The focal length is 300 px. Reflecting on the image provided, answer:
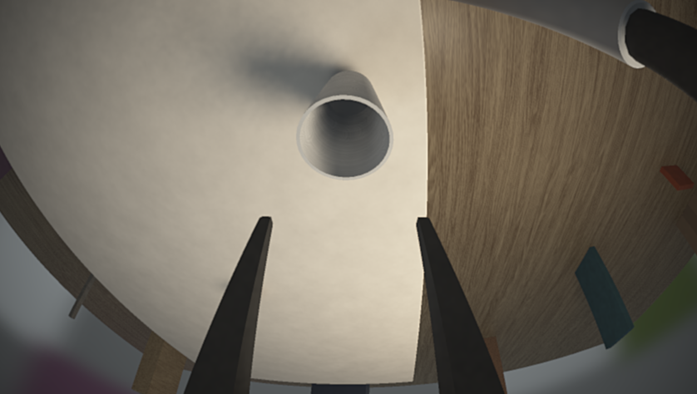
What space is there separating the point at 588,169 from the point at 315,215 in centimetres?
179.3

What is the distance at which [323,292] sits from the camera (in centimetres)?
55.9

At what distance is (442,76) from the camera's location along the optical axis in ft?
3.846

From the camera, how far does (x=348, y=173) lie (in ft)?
0.842

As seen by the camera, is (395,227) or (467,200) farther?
(467,200)

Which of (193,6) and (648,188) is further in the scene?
(648,188)

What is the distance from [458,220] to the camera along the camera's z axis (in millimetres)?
1704

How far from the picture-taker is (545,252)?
6.199 feet

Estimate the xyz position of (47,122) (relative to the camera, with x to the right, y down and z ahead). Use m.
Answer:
(-0.518, -0.128, 0.323)

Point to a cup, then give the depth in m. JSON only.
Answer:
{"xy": [345, 129], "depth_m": 0.304}

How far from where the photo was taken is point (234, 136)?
349 mm

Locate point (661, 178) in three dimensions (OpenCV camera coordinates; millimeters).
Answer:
(2354, -141, 1385)

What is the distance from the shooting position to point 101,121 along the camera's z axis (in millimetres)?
330

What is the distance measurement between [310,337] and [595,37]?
830mm

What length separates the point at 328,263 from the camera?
0.498 metres

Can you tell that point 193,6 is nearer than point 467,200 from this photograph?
Yes

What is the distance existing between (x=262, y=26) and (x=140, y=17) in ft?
0.512

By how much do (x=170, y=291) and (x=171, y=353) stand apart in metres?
2.008
